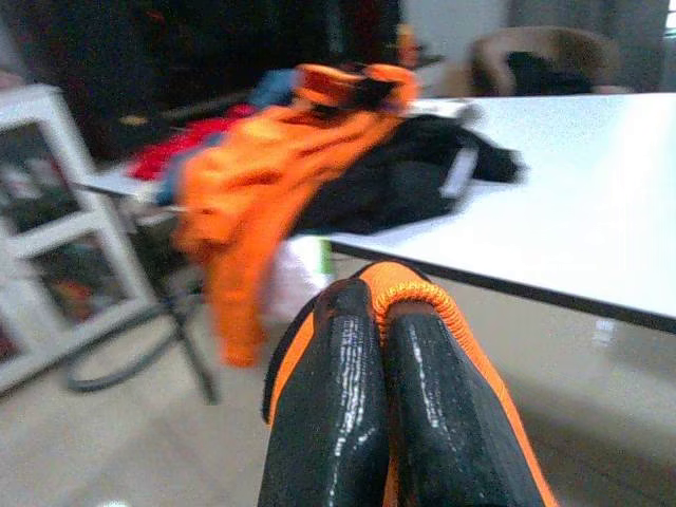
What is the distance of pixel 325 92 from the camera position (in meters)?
0.531

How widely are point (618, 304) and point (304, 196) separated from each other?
1.026ft

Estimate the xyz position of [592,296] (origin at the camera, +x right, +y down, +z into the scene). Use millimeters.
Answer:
(194, 32, 333)

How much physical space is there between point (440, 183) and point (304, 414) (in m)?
0.447

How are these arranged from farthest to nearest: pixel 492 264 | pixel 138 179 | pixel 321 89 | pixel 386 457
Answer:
pixel 138 179
pixel 321 89
pixel 492 264
pixel 386 457

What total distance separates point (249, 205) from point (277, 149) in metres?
0.074

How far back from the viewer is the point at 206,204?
49.4cm

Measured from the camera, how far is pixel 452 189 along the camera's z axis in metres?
0.481

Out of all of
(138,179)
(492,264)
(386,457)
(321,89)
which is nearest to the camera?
(386,457)

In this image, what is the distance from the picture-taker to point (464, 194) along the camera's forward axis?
1.608 feet

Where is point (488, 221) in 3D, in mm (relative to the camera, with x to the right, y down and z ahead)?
(150, -35, 440)

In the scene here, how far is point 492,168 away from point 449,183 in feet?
0.239

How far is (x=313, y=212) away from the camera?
18.59 inches

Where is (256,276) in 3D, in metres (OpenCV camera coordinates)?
(-0.098, 0.024, 0.490)

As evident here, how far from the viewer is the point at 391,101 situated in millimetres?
544

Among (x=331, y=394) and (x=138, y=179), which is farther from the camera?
(x=138, y=179)

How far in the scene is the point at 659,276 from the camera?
32.8 centimetres

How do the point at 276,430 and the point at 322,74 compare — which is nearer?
the point at 276,430

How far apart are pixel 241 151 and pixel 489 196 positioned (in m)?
0.291

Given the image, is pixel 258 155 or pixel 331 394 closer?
pixel 331 394

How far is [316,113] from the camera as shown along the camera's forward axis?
54.9cm

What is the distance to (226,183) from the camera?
0.494 metres

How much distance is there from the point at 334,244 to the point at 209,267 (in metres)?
0.167
